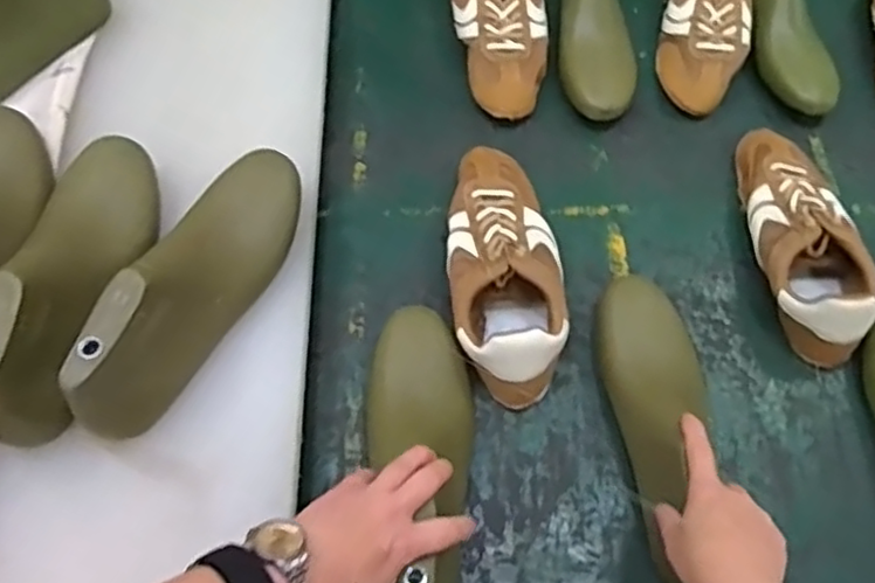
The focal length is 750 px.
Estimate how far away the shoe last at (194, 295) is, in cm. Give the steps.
Edge pixels: (288, 158), (75, 421)
Physical size across the view ≈ 27.2 cm
Apparent size = √((288 − 75)² + (421 − 158)²) = 338 px
Depth = focal length × physical size / apparent size = 750 × 27.2 / 338 = 60.4 cm
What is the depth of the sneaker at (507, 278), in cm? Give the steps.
Edge pixels: (487, 147), (523, 410)
Physical size across the view ≈ 24.9 cm
Apparent size = √((523 − 487)² + (410 − 147)²) = 265 px
Depth = focal length × physical size / apparent size = 750 × 24.9 / 265 = 70.5 cm
